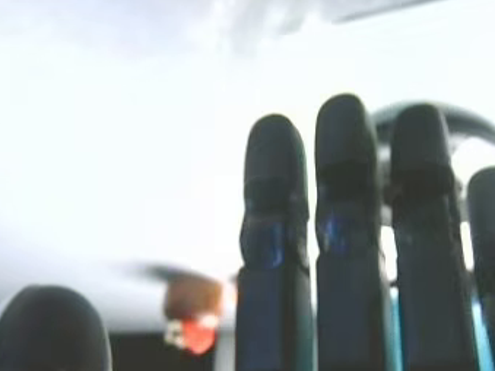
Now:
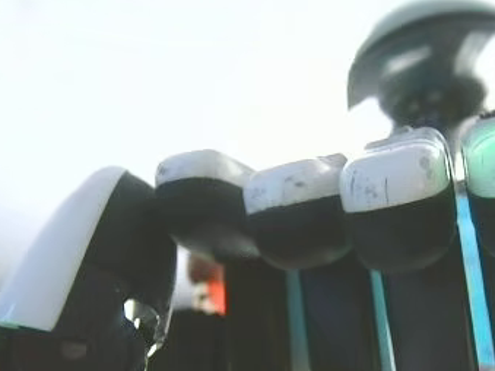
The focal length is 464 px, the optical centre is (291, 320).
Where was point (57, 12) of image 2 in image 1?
[64, 83]
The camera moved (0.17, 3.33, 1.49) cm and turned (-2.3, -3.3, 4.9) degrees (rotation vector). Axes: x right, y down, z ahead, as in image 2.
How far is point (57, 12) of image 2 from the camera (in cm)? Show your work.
Match in image 1: (64, 83)
Lens distortion: too large to triangulate
Estimated depth ≈ 24.0 cm
